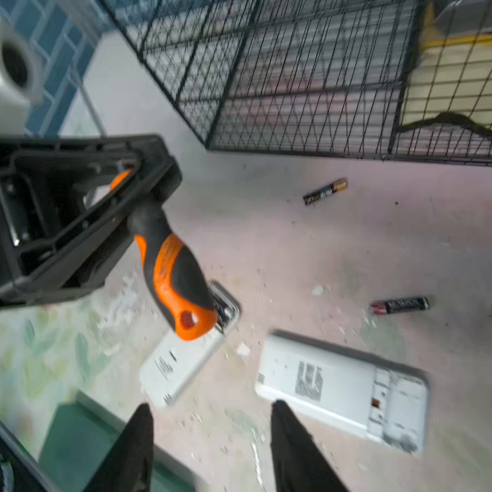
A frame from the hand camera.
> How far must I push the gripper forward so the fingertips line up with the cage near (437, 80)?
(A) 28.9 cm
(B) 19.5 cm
B
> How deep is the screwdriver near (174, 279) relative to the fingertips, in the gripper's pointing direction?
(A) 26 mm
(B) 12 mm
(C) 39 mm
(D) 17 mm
C
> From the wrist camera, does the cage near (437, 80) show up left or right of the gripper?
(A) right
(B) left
A
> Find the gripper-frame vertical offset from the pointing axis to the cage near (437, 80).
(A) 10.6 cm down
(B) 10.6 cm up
B
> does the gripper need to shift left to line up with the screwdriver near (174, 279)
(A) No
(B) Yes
B
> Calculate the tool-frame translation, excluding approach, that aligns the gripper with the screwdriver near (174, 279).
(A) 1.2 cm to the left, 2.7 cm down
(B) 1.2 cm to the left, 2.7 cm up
B
